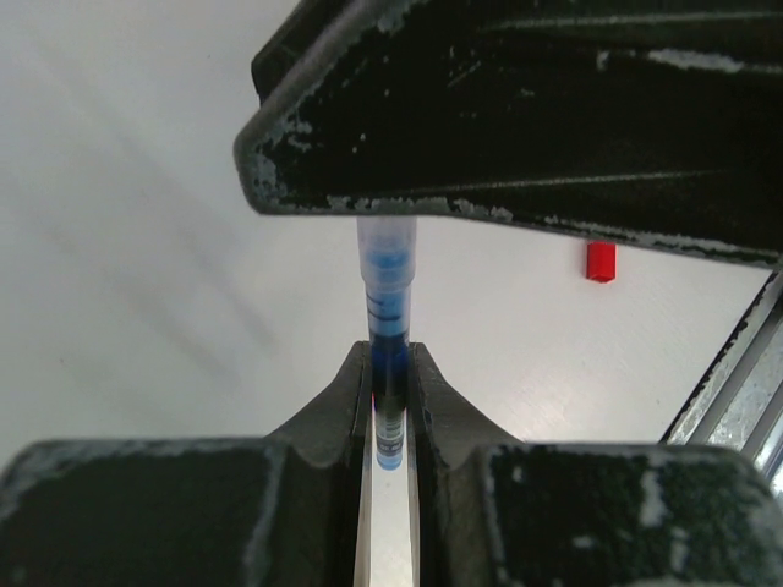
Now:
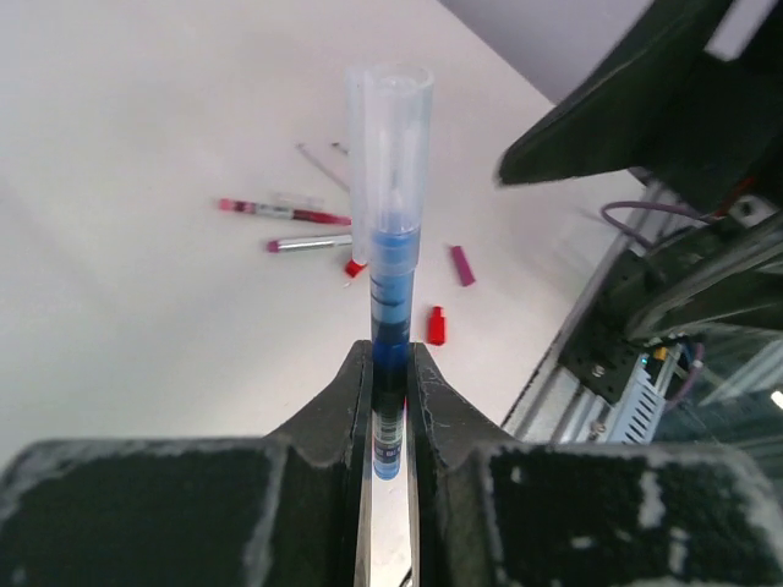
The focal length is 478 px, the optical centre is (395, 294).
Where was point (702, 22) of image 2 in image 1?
moved
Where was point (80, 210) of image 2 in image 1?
[119, 91]
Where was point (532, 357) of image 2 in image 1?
[738, 301]
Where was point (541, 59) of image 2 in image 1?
out of view
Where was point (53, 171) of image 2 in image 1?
[83, 36]
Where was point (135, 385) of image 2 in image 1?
[195, 331]
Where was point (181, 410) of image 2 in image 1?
[255, 365]
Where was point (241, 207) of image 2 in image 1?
hidden
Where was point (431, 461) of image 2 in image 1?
on the gripper
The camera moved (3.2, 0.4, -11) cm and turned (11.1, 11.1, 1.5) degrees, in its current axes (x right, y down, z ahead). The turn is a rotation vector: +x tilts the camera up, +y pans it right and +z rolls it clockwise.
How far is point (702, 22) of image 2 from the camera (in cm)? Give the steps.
Same point in image 1: it moved, so can't triangulate
Depth by eye ≈ 16.1 cm
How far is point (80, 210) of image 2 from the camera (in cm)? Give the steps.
Same point in image 1: (119, 91)
Lens distortion: small
Corrected for the turn = (119, 91) rotated by (-11.1, -11.1, -1.5) degrees = (-2, 182)
Disparity in x = -2 − 80 = -82 px
Pixels from centre = -2 − 395 = -397 px
Depth = (focal length × move right − pixels from centre × move ahead) / disparity = (478 × 3.2 − (-397) × (-11)) / (-82) = (1529.6 − 4367) / (-82) = -2837.4 / (-82) = 34.6 cm
